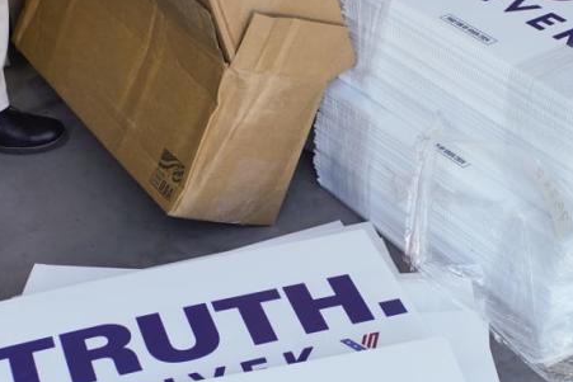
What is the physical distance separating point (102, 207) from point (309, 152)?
44cm

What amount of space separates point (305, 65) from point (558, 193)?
50 cm

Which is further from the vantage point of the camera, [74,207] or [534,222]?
[74,207]

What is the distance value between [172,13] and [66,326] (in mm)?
635

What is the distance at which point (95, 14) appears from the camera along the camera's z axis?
2493 millimetres

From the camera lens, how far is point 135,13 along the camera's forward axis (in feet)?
7.75

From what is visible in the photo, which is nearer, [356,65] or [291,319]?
[291,319]

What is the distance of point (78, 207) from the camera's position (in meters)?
2.40

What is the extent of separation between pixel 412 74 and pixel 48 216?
2.54 ft

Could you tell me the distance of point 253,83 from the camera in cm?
206

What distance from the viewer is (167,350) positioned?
1840mm

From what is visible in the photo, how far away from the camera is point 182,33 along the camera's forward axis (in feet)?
7.21

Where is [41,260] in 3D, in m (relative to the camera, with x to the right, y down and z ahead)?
(-0.45, 0.13, 2.27)

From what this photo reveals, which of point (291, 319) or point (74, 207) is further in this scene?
point (74, 207)

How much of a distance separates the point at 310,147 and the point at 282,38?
1.67ft

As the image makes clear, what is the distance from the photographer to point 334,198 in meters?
2.41

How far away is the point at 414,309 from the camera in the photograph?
190 centimetres

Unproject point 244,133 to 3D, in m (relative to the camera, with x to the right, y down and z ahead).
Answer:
(-0.07, -0.10, 2.13)

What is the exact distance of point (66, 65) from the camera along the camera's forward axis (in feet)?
8.43

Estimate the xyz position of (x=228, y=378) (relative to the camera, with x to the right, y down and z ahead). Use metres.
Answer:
(-0.08, 0.27, 1.73)

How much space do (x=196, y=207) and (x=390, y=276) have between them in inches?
16.6
